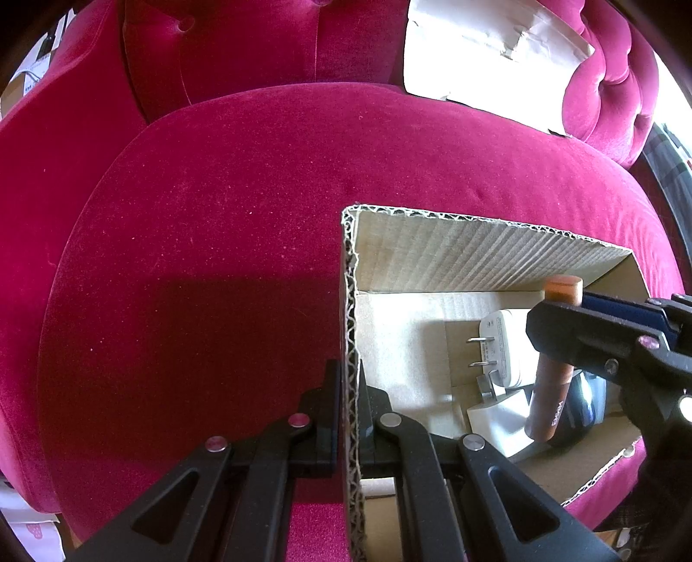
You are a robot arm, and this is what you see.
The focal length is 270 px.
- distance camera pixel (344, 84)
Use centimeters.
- The camera is 25.1 centimeters from pixel (344, 84).
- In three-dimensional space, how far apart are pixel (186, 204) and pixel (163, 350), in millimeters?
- Around 111 millimeters, point to point.
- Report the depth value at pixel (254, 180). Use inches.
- Depth: 7.0 inches.
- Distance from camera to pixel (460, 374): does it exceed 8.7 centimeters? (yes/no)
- yes
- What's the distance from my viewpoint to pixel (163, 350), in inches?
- It's about 5.1 inches away.
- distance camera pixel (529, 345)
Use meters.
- Close to 0.112 meters.
